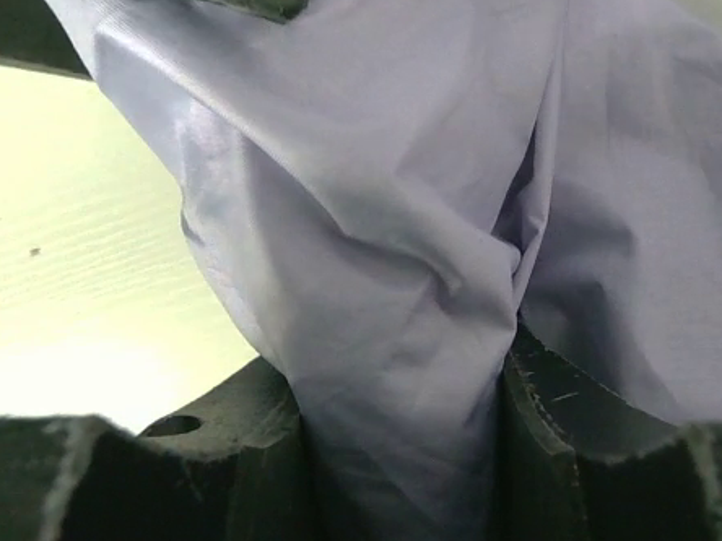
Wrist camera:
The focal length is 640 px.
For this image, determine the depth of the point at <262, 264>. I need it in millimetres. 92
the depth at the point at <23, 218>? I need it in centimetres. 22.1
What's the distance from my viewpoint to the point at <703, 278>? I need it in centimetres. 14.6
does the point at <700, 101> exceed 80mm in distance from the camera Yep.
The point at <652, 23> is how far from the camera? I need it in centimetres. 14.8
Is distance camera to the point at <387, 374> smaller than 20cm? Yep.
